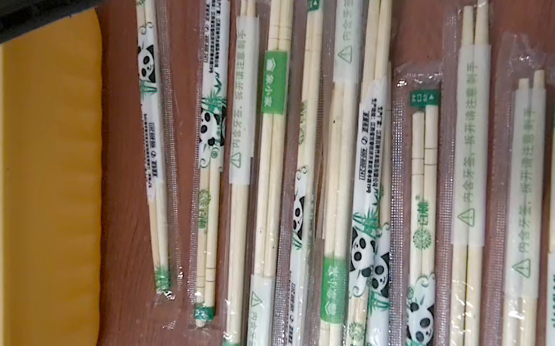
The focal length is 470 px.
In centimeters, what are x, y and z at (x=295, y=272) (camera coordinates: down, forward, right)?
(4.2, 21.3, 0.9)

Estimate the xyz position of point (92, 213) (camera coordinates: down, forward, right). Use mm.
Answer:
(21, 271, -95)

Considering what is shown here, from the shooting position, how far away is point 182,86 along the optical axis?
25.2cm

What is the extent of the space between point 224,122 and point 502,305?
0.15 metres

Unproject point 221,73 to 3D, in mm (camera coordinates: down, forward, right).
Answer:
(-44, 236, -25)

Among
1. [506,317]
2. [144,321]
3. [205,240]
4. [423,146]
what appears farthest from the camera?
[144,321]

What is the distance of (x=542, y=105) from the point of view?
162 millimetres

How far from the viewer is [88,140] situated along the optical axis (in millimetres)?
264

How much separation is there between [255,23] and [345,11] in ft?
0.15

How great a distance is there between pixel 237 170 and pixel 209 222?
0.098 ft

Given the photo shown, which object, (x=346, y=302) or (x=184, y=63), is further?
(x=184, y=63)

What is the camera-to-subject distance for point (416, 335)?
0.606 ft

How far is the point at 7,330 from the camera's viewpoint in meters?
0.23

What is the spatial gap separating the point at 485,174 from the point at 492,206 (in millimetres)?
12

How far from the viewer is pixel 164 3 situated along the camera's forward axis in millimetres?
256

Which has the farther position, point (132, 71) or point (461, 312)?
point (132, 71)

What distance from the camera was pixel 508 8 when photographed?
17.1 cm

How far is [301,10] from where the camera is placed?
0.22m

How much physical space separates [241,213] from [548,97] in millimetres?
140

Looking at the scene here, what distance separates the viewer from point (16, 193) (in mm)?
231

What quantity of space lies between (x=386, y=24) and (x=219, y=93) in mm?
88

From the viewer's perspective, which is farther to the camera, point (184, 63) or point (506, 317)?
point (184, 63)

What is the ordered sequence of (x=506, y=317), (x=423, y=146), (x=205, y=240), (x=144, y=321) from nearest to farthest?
(x=506, y=317)
(x=423, y=146)
(x=205, y=240)
(x=144, y=321)
